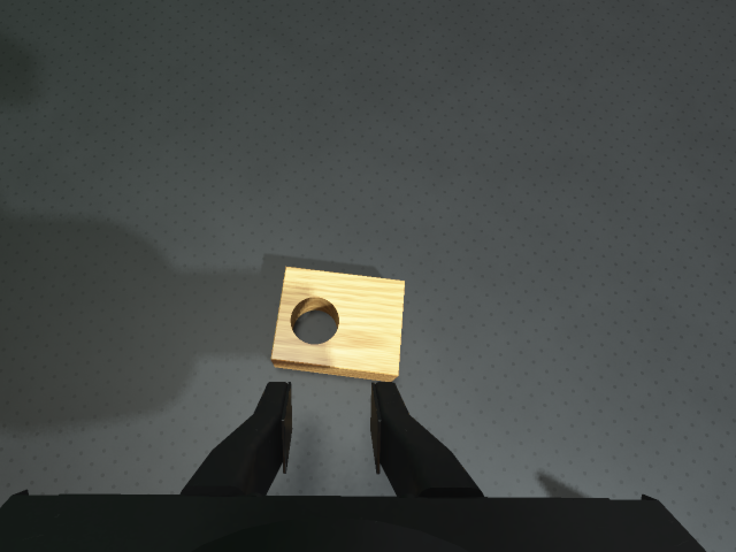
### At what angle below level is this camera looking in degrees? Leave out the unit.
69

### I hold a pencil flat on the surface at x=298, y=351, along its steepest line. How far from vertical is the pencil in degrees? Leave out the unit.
90

